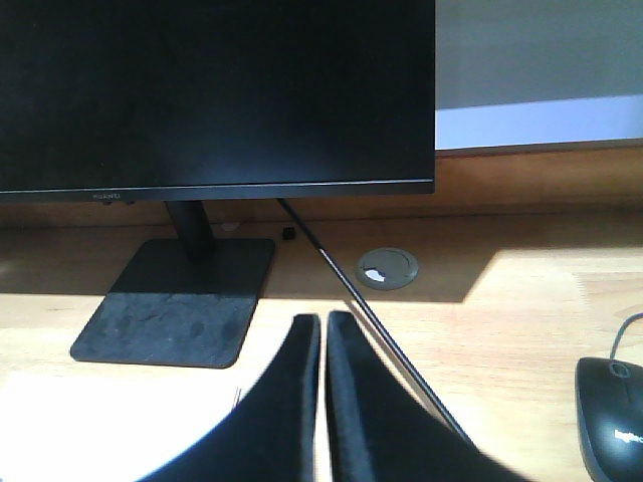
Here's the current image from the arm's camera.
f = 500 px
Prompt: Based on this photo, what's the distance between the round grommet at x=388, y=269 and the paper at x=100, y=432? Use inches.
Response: It comes to 12.2 in.

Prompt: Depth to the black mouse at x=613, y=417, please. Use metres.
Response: Close to 0.343 m.

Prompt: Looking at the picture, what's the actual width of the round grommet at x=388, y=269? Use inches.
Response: Roughly 2.6 in.

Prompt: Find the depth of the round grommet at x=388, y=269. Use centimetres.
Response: 54.0 cm, roughly.

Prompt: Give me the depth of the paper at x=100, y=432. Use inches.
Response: It's roughly 16.5 in from the lens.

